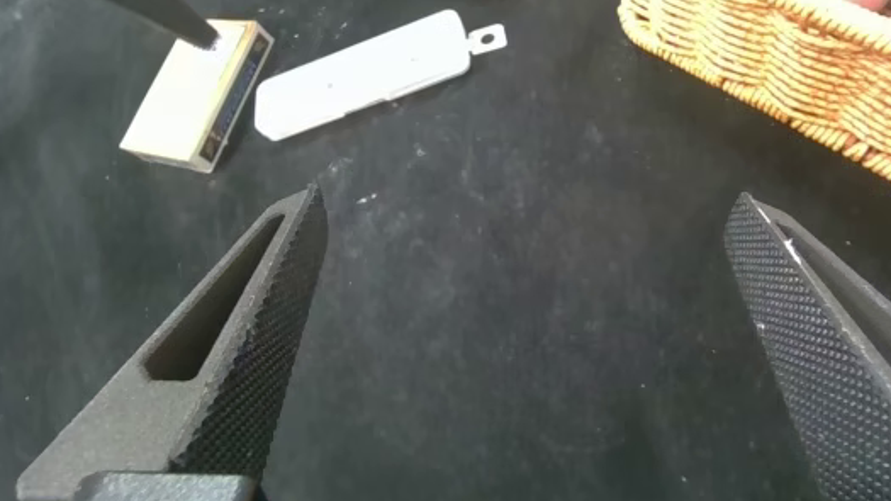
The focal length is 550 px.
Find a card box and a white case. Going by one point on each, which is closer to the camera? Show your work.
Card box: at (192, 95), depth: about 32.8 cm
White case: at (362, 77), depth: about 29.8 cm
Comparison: 29.8 < 32.8
Answer: white case
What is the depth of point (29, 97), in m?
0.42
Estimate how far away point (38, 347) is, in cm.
31.5
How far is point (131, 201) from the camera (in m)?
0.34
